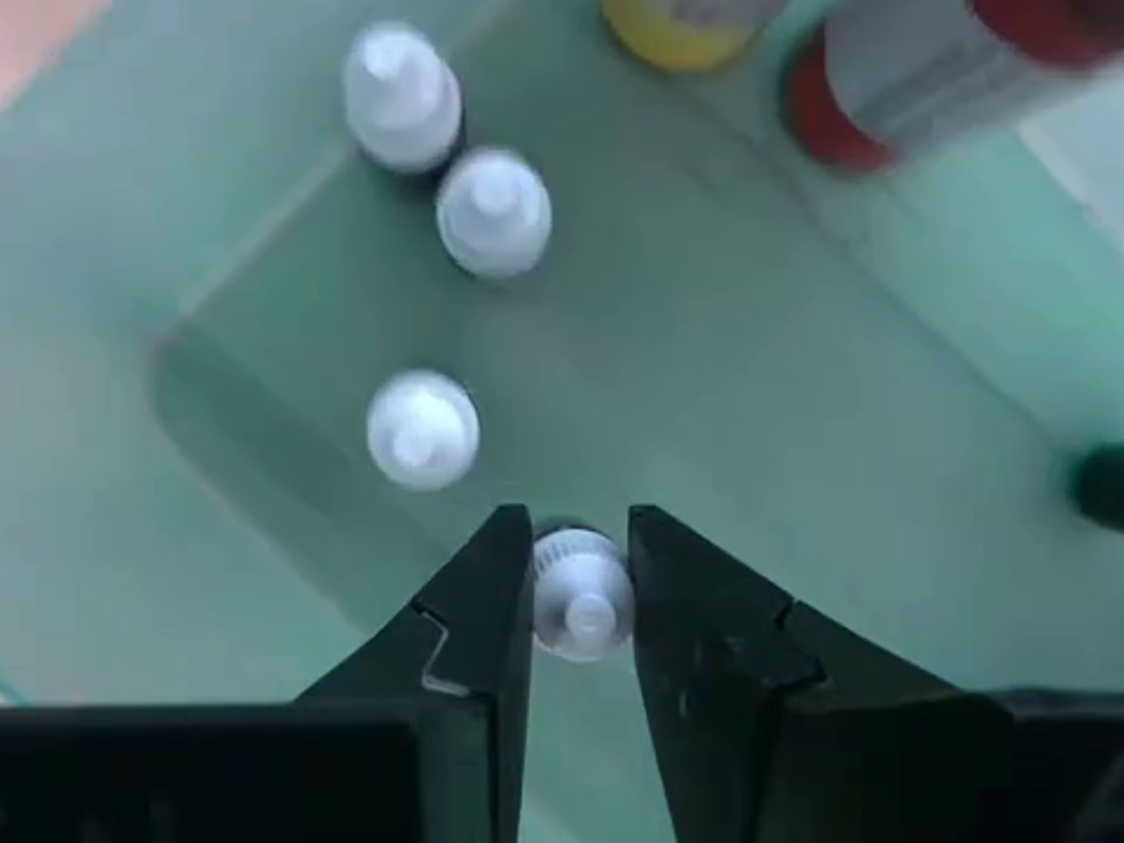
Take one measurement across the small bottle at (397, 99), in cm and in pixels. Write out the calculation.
Actual size ~ 1.7 cm
Endpoints: (345, 99), (460, 99)
Size in pixels = 460 - 345 = 115 px
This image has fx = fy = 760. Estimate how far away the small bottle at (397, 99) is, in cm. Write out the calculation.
Depth = focal length * actual size / size in pixels = 760 * 1.7 / 115 = 11.2 cm
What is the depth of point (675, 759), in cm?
8.7
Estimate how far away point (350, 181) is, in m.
0.15
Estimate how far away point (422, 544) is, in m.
0.15
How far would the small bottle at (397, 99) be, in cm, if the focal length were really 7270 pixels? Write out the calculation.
Depth = focal length * actual size / size in pixels = 7270 * 1.7 / 115 = 107.5 cm
